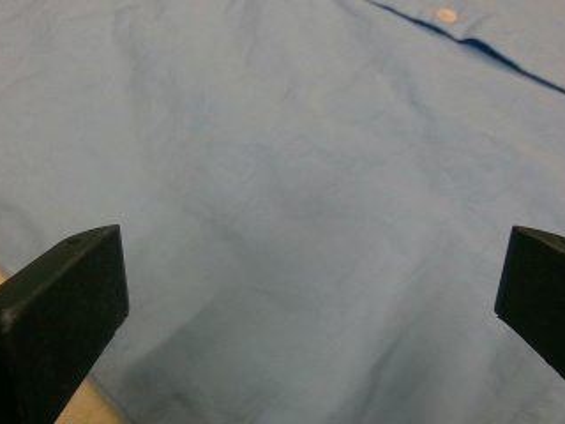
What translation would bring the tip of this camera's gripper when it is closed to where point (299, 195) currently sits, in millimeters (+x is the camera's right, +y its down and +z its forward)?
(-2, -14, 30)

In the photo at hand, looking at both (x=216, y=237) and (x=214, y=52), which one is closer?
(x=216, y=237)

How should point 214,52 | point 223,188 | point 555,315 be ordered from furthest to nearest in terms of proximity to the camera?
point 214,52 > point 223,188 > point 555,315

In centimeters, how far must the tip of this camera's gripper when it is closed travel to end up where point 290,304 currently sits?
2.5

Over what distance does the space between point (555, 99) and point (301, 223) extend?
140 mm

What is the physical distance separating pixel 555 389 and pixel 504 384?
15 mm

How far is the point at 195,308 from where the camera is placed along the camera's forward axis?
4.73 inches

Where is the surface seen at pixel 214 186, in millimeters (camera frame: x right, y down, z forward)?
(-26, -10, 144)

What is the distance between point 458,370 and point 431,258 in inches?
1.43

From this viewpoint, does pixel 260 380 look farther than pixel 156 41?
No

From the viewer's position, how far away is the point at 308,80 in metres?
0.174

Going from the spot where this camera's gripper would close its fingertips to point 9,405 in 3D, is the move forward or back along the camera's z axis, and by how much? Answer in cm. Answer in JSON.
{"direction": "back", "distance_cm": 5.9}

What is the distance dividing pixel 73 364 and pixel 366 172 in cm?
11.6

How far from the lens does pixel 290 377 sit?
0.368ft

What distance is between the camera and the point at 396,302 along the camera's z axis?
4.94 inches

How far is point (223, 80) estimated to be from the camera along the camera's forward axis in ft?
0.565

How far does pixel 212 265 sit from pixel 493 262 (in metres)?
0.097

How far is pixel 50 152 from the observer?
14.8cm

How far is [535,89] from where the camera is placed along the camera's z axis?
0.600 ft

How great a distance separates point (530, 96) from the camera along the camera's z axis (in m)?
0.180

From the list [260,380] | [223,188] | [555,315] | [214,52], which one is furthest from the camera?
[214,52]

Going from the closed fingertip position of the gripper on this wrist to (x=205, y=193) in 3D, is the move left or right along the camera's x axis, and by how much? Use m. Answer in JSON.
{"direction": "left", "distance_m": 0.037}

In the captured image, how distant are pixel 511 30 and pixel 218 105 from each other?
0.164 meters

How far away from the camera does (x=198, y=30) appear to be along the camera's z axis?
19.2 cm

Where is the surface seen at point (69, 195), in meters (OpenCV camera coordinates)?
(-0.078, -0.006, 0.138)

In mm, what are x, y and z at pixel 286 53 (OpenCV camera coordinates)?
(2, -75, 183)

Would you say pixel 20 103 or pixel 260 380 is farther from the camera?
pixel 20 103
